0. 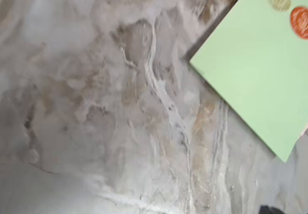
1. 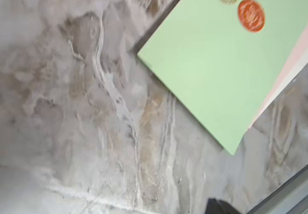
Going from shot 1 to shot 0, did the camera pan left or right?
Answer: Left.
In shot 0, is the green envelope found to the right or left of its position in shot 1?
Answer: Right.
